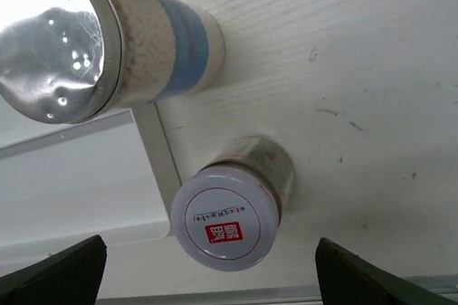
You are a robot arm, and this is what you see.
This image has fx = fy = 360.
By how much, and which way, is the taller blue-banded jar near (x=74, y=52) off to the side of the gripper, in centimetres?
left 4.8 cm
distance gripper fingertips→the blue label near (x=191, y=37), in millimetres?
119 mm
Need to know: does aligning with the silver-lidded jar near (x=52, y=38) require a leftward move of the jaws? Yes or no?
yes
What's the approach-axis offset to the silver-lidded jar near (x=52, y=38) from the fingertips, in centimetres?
4.5 cm
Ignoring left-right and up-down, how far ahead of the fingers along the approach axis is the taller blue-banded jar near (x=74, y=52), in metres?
0.041 m
